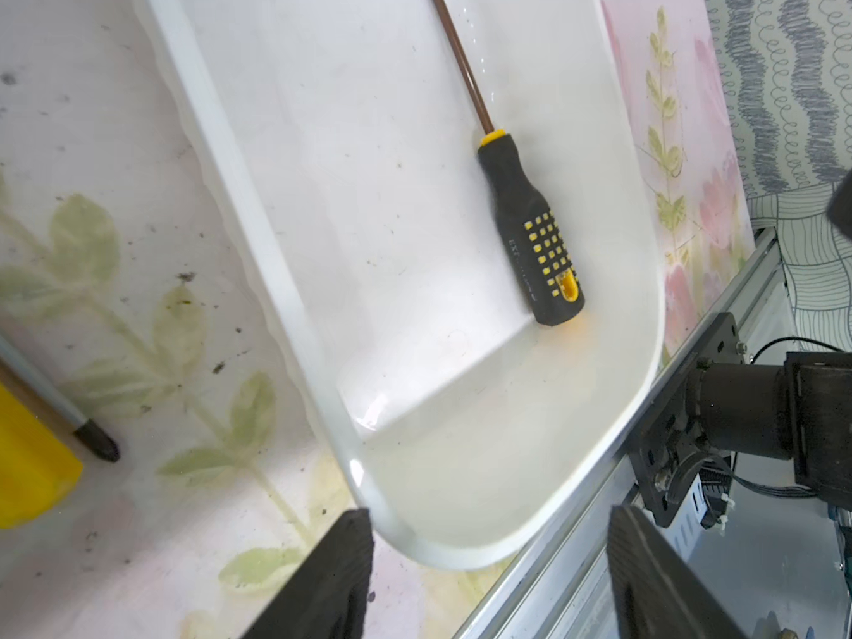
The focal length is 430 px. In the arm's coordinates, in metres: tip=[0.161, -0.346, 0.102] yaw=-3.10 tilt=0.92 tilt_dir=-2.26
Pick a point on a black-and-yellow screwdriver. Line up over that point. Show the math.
Black-and-yellow screwdriver: pixel (529, 233)
Spot straight below the gripper: (335, 465)
Error right in the picture ≈ 0.078 m
Error up in the picture ≈ 0.095 m
Picture right, in the arm's axes = (cos(yaw), sin(yaw)) = (cos(-3.10), sin(-3.10)) = (-0.999, -0.042)
Picture up, in the arm's axes = (-sin(yaw), cos(yaw)) = (0.042, -0.999)
Move = error right × picture right + error up × picture up = 0.078 × (-0.999, -0.042) + 0.095 × (0.042, -0.999) = (-0.074, -0.098) m
Goal = tip + move = (0.161, -0.346) + (-0.074, -0.098) = (0.087, -0.444) m
Distance to move = √((-0.074)² + (-0.098)²) = 0.123 m
Lined up before moving (within 0.02 m)? 0.123 ≥ 0.02, so no
